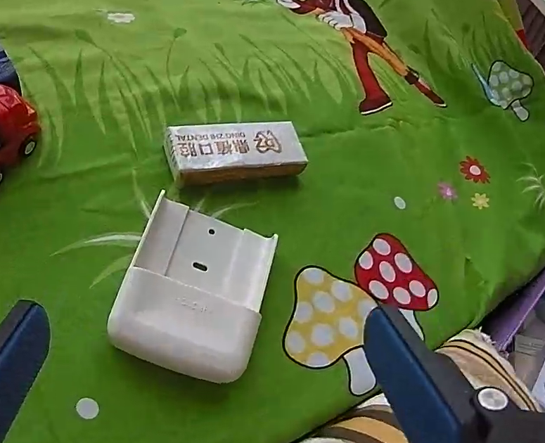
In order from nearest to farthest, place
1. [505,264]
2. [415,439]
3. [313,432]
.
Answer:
[415,439] → [313,432] → [505,264]

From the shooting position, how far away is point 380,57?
1.225ft

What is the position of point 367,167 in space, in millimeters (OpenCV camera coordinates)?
(66, -36, 295)

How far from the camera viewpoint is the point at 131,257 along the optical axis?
20.5 centimetres

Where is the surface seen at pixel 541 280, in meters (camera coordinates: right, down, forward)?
(0.234, 0.054, 0.321)

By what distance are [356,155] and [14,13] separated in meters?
0.27

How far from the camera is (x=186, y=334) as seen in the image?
17.4cm

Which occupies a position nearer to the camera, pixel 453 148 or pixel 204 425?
pixel 204 425

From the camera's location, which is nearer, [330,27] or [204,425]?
[204,425]

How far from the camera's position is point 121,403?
0.17 meters

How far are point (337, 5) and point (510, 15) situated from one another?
0.656 feet

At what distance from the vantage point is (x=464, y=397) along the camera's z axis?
78mm

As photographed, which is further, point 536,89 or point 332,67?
point 536,89

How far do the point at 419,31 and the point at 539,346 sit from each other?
0.35 meters

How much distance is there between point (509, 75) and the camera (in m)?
0.40

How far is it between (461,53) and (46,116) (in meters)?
0.37

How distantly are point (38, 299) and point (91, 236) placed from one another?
0.04m

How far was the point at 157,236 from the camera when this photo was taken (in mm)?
207

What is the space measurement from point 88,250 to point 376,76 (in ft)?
0.90

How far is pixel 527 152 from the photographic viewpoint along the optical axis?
14.49 inches

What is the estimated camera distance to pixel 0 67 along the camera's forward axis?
0.20 m

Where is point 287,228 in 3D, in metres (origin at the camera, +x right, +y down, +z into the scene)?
(0.009, 0.004, 0.247)

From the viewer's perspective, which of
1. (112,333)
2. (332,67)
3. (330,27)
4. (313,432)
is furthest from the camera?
(330,27)
